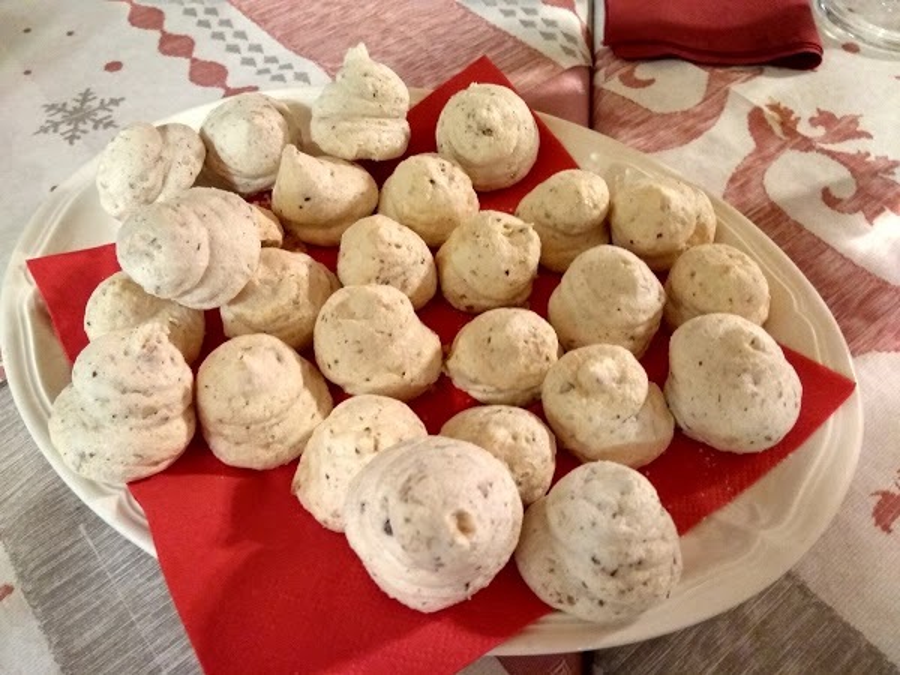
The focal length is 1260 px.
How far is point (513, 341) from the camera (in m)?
0.43
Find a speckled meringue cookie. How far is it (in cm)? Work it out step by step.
Location: (432, 521)
Edges: (353, 549), (516, 491)
Size in the image = √((516 − 353)² + (549 − 491)²) = 173 px
True size ≈ 5.0 cm
Depth = focal length × true size / size in the image = 1260 × 5.0 / 173 = 36.4 cm
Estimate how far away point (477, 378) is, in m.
0.43
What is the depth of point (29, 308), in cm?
45.8
